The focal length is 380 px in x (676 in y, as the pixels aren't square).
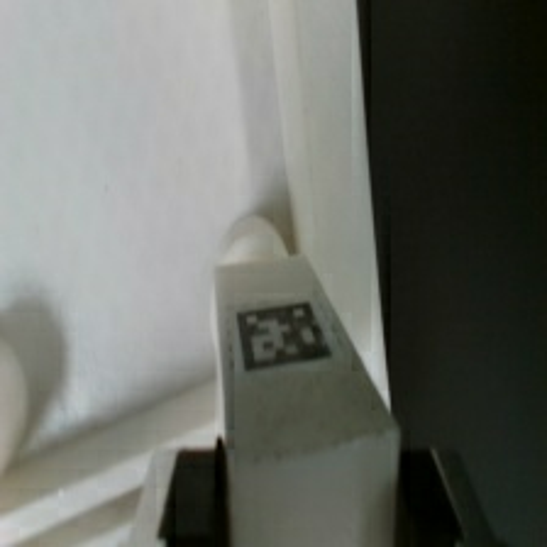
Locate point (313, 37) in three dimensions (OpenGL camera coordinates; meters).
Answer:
(0.012, 0.044, -0.129)

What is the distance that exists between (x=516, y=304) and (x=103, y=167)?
183 millimetres

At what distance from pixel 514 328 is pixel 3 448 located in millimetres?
216

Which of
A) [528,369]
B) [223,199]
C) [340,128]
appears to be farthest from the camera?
[528,369]

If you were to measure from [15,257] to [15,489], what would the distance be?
2.03 inches

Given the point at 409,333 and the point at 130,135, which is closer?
the point at 130,135

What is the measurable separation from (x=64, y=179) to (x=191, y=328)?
60 mm

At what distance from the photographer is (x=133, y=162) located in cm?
15.4

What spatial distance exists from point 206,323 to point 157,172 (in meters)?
0.041

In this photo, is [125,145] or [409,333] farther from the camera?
[409,333]

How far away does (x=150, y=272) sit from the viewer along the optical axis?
0.526 feet

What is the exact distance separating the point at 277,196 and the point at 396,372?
0.072 m

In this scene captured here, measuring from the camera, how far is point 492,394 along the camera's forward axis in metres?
0.183

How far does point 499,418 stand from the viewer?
185 mm

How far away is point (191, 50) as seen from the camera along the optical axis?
0.151 meters

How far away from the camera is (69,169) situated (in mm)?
153

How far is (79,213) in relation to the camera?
0.155 m

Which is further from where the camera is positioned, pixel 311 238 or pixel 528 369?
pixel 528 369

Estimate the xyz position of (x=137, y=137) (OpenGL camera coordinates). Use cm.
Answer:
(-5.5, 2.9, -15.3)

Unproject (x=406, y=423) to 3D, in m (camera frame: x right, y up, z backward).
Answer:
(0.060, -0.040, -0.180)

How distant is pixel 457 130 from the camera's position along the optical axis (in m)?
0.166

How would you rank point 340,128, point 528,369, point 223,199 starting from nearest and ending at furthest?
1. point 340,128
2. point 223,199
3. point 528,369

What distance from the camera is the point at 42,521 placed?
0.466 ft
